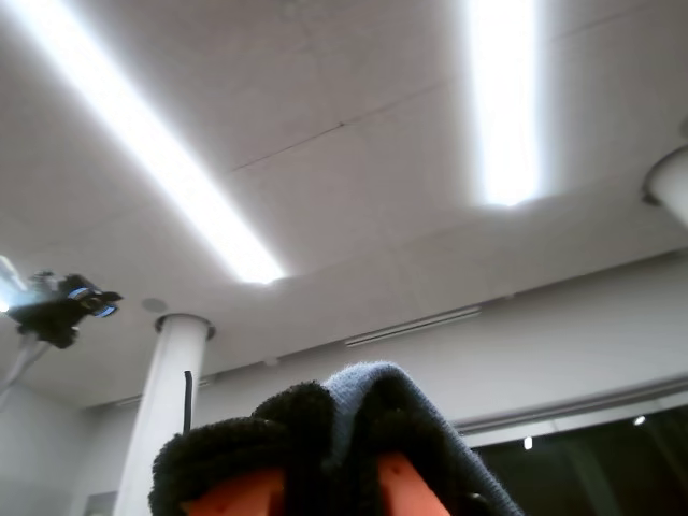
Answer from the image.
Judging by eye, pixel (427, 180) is 2.0 m from the camera.
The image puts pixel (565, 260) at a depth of 2.6 m.
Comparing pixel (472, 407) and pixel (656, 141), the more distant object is pixel (472, 407).
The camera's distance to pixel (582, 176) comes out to 2.1 m.
